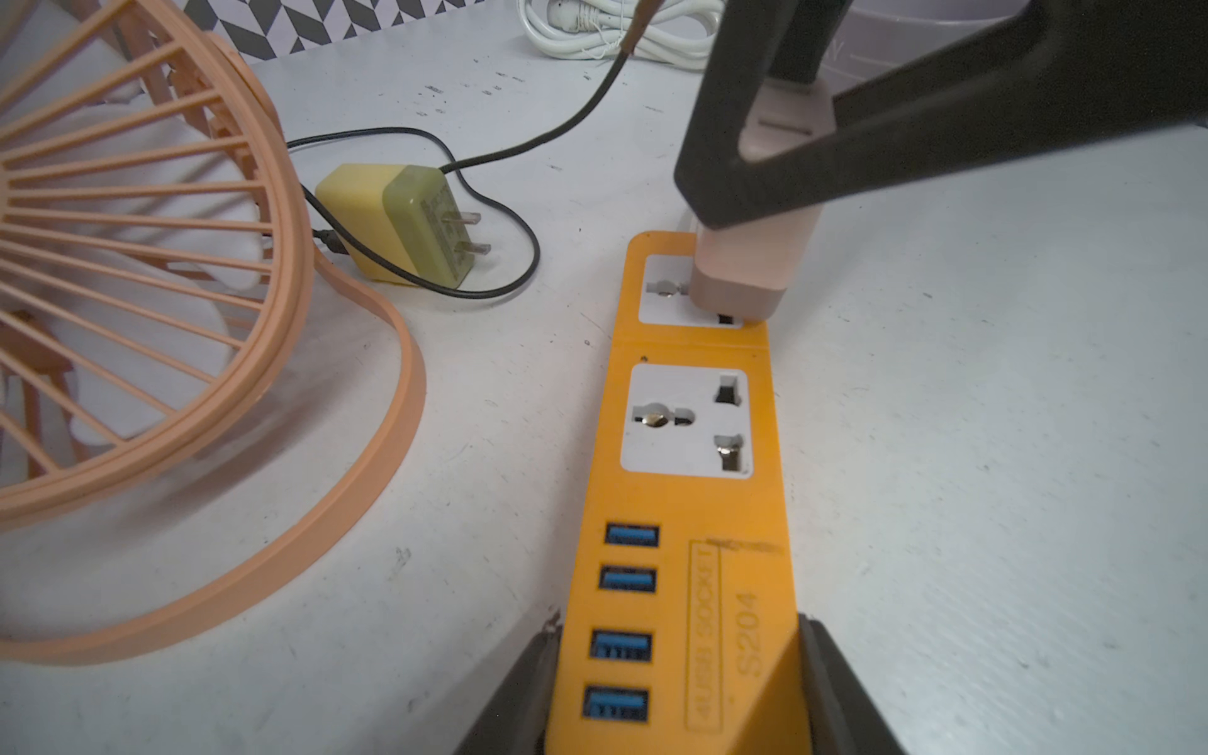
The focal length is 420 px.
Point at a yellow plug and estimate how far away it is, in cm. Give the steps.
Pixel: (392, 202)
Edge pixels: (374, 251), (442, 173)
Size in the image = sqrt((442 - 374)^2 + (251 - 173)^2) = 103 px
Real size: about 4.4 cm
Distance = focal length * real size / size in the image = 420 * 4.4 / 103 = 17.9 cm
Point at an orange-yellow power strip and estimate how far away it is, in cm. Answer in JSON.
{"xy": [681, 651], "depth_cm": 8.8}
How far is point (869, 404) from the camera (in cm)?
15.8
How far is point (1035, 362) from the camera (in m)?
0.168
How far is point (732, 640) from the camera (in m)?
0.088
